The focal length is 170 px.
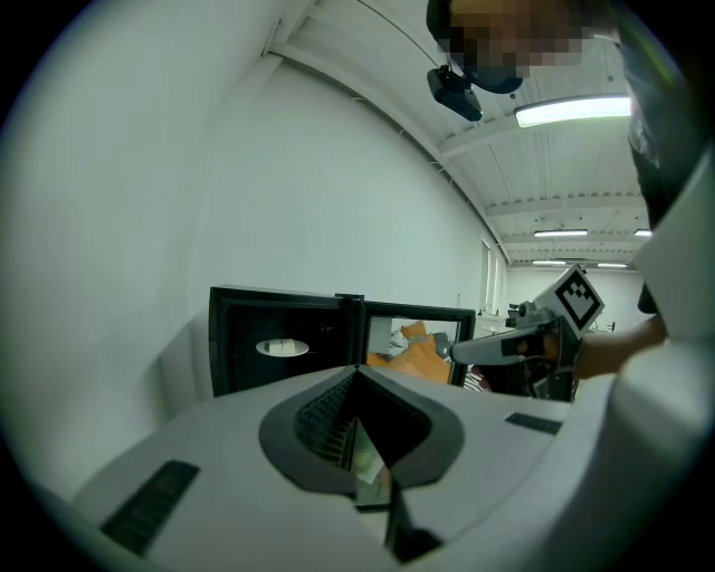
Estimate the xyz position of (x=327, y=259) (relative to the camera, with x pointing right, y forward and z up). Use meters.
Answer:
(-0.178, 0.992, 0.153)

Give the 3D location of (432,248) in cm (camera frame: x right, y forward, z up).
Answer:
(81.0, 170.7, 39.6)

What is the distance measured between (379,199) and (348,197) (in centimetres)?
30.0

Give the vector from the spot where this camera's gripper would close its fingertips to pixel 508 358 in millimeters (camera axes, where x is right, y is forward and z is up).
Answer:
(151, 24, -23)

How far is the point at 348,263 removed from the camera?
107.9 cm

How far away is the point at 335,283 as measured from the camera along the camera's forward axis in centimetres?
102.9

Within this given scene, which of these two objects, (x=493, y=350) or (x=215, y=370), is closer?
(x=493, y=350)

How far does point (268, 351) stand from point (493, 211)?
385.4cm

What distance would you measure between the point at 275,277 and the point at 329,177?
0.720 meters

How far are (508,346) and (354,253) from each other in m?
1.025

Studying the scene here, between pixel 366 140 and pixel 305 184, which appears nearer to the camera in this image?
pixel 305 184

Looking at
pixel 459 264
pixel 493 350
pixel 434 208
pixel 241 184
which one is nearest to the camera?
pixel 493 350

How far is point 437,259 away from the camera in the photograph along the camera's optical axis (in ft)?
5.810

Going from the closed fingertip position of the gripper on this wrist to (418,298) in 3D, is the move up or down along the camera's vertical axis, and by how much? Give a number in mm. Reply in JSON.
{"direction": "down", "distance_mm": 77}

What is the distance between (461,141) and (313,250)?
1.981 metres

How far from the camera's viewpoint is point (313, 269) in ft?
3.078

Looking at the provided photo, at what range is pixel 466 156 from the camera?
5.379 feet

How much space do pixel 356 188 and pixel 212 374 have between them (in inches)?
49.38

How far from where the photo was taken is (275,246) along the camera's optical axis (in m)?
0.808

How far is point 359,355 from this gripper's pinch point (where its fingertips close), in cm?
36.9

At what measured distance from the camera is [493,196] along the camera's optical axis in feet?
7.359

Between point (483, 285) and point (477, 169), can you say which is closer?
point (477, 169)

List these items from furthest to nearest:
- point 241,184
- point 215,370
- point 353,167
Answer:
point 353,167
point 241,184
point 215,370

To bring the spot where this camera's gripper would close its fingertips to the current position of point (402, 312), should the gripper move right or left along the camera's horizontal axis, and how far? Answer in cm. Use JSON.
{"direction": "right", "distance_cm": 11.9}

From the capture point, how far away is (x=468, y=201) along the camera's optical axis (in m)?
2.424

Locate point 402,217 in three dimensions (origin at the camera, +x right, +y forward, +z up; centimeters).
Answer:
(39.7, 140.0, 60.0)

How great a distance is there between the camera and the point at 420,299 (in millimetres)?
1584
